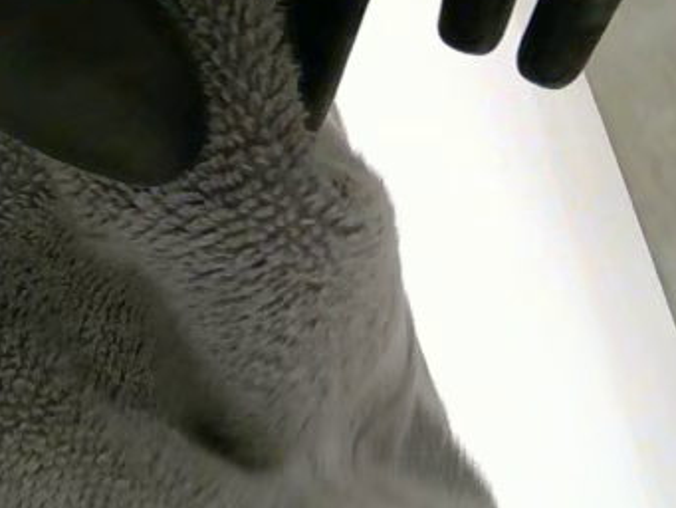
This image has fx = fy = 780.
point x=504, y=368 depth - 465 millimetres
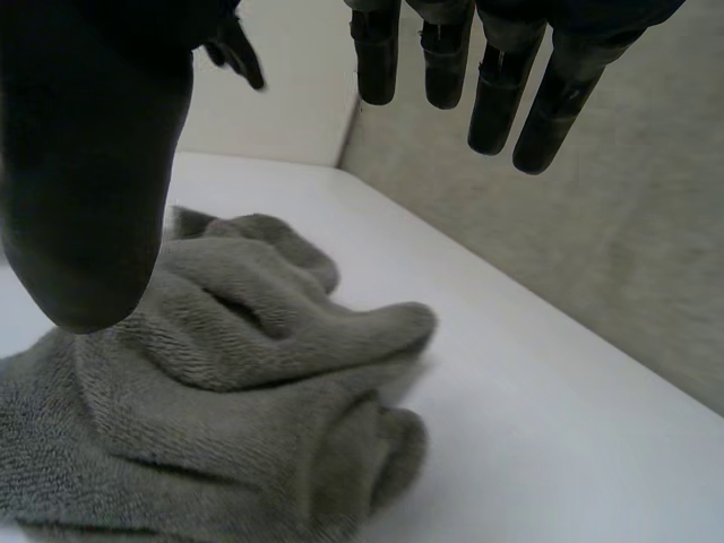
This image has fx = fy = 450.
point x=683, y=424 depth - 478 millimetres
